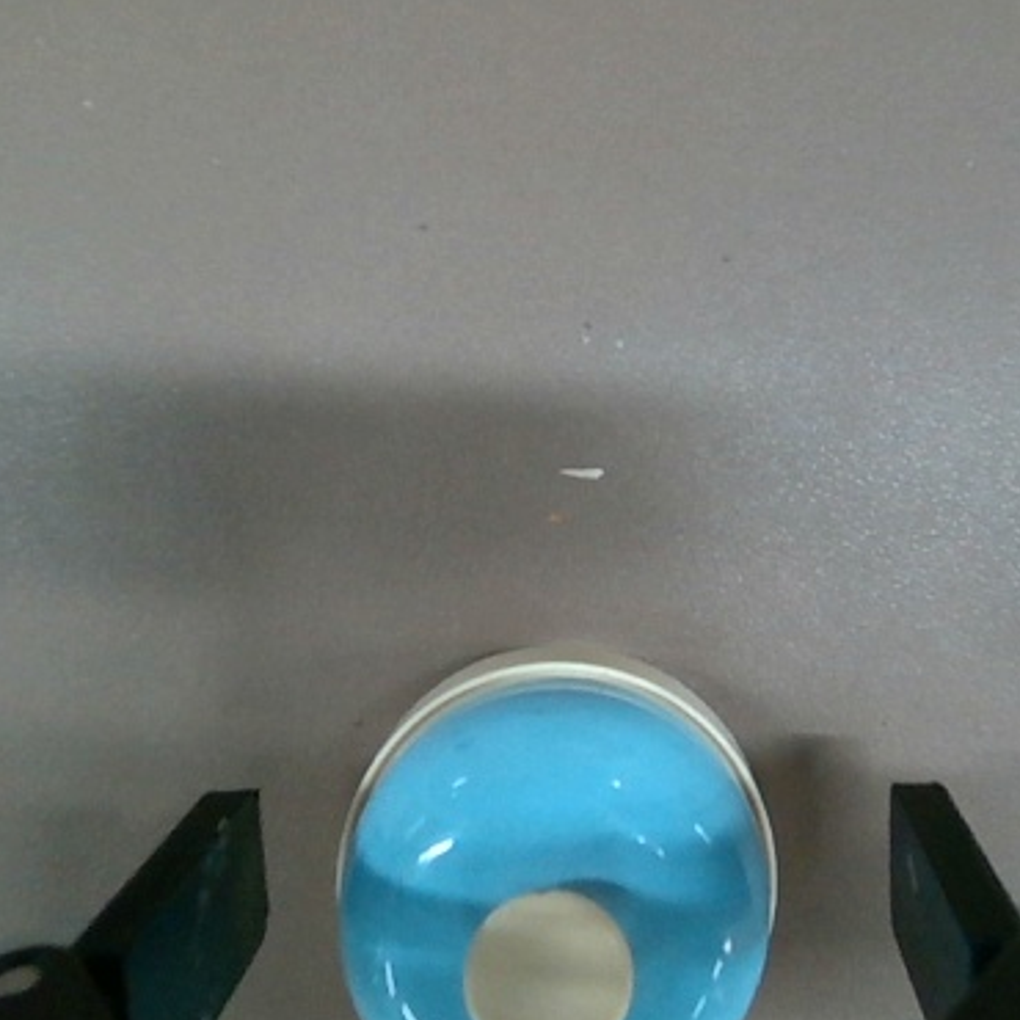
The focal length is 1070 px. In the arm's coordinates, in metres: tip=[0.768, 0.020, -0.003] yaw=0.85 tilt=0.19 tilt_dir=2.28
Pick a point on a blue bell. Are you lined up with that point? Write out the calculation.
Blue bell: at (558, 894)
Where the gripper would land: (575, 806)
Offset right in the image ~ -0.001 m
Offset up in the image ~ -0.002 m
Image right, in the arm's axes = (cos(yaw), sin(yaw)) = (cos(0.85), sin(0.85)) = (0.660, 0.751)
Image up, in the arm's axes = (-sin(yaw), cos(yaw)) = (-0.751, 0.660)
Move = offset right * image right + offset up * image up = -0.001 * (0.660, 0.751) + (-0.002) * (-0.751, 0.660) = (0.001, -0.002) m
Goal = tip + move = (0.768, 0.020) + (0.001, -0.002) = (0.769, 0.018) m
Distance to move = sqrt(0.001**2 + (-0.002)**2) = 0.002 m
Lined up (within 0.02 m)? 0.002 < 0.02, so yes
